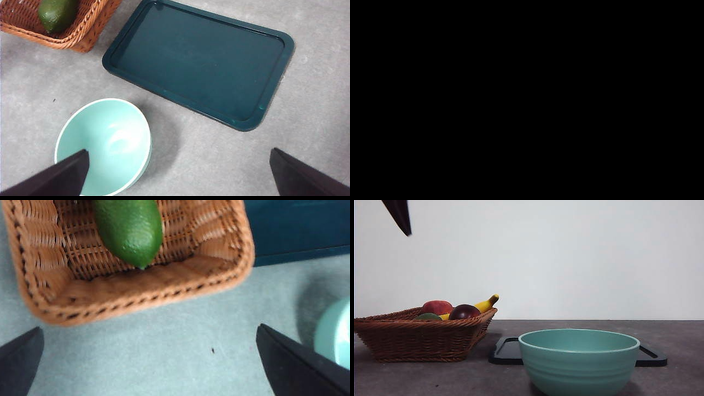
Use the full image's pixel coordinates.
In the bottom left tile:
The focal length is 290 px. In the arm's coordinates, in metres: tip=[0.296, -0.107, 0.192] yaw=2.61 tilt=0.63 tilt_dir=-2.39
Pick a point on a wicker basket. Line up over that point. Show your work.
Wicker basket: pixel (134, 296)
Going straight down, the gripper lands at: (118, 334)
Offset right in the image ≈ 0.007 m
Offset up in the image ≈ 0.030 m
Image right, in the arm's axes = (cos(yaw), sin(yaw)) = (cos(2.61), sin(2.61)) = (-0.862, 0.507)
Image up, in the arm's axes = (-sin(yaw), cos(yaw)) = (-0.507, -0.862)
Move = offset right × image right + offset up × image up = 0.007 × (-0.862, 0.507) + 0.030 × (-0.507, -0.862) = (-0.021, -0.022) m
Target = tip + move = (0.296, -0.107) + (-0.021, -0.022) = (0.275, -0.129) m
Length of the move = √((-0.021)² + (-0.022)²) = 0.030 m
Lined up to begin with (within 0.02 m)? 0.030 ≥ 0.02, so no
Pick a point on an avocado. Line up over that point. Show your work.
Avocado: pixel (128, 218)
Going straight down, the gripper lands at: (118, 334)
Offset right in the image ≈ 0.000 m
Offset up in the image ≈ 0.094 m
Image right, in the arm's axes = (cos(yaw), sin(yaw)) = (cos(2.61), sin(2.61)) = (-0.862, 0.507)
Image up, in the arm's axes = (-sin(yaw), cos(yaw)) = (-0.507, -0.862)
Move = offset right × image right + offset up × image up = 0.000 × (-0.862, 0.507) + 0.094 × (-0.507, -0.862) = (-0.048, -0.081) m
Target = tip + move = (0.296, -0.107) + (-0.048, -0.081) = (0.248, -0.188) m
Length of the move = √((-0.048)² + (-0.081)²) = 0.094 m
Lined up to begin with (within 0.02 m)? 0.094 ≥ 0.02, so no
